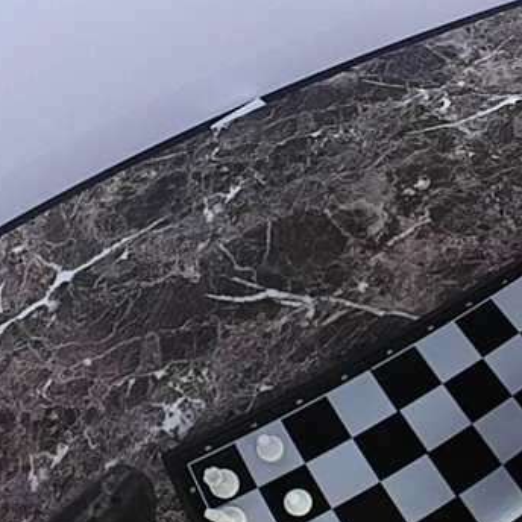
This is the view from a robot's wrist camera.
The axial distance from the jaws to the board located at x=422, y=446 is 0.14 meters.
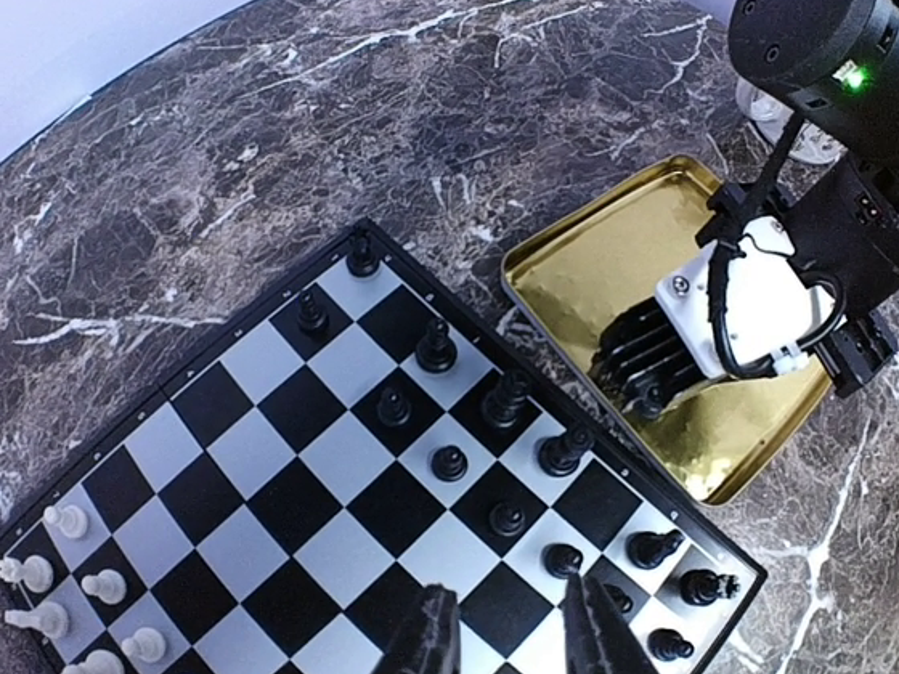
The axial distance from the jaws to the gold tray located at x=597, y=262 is 0.24 meters.
